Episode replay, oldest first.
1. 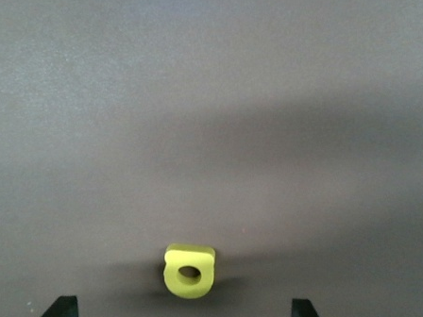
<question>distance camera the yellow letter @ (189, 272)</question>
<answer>about 18.0 cm</answer>
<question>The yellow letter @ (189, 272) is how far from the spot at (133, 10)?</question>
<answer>about 12.5 cm</answer>
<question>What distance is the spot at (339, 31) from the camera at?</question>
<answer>about 16.1 cm</answer>
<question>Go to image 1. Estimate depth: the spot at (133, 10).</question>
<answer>about 16.4 cm</answer>
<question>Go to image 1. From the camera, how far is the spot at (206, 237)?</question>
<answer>about 17.9 cm</answer>
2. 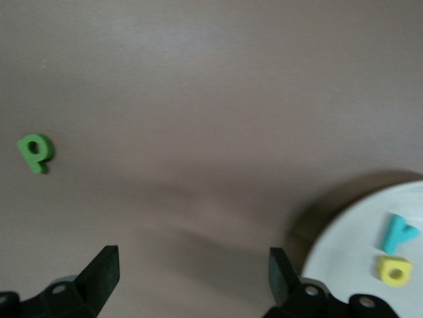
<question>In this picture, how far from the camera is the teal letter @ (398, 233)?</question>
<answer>about 21.7 cm</answer>
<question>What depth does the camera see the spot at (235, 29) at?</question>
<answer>about 20.3 cm</answer>
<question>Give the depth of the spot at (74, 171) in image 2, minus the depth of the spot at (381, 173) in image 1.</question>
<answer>6.0 cm</answer>
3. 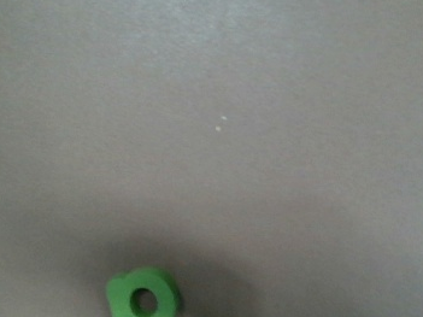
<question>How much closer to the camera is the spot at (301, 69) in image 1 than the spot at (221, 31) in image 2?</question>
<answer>3.9 cm</answer>
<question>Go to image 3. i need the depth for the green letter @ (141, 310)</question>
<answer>about 17.4 cm</answer>
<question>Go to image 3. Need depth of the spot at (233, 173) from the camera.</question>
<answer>about 17.3 cm</answer>
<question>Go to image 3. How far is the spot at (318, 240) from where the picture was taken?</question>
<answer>about 17.2 cm</answer>
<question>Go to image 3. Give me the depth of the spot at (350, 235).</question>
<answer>about 17.2 cm</answer>
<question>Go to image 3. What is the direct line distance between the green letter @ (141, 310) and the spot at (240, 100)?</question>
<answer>about 8.7 cm</answer>
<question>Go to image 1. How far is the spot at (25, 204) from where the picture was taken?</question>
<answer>about 18.1 cm</answer>
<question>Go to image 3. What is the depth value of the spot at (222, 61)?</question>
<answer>about 17.1 cm</answer>
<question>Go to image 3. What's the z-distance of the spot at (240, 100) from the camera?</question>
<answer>about 17.2 cm</answer>
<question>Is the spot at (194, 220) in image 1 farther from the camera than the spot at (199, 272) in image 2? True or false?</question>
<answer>false</answer>
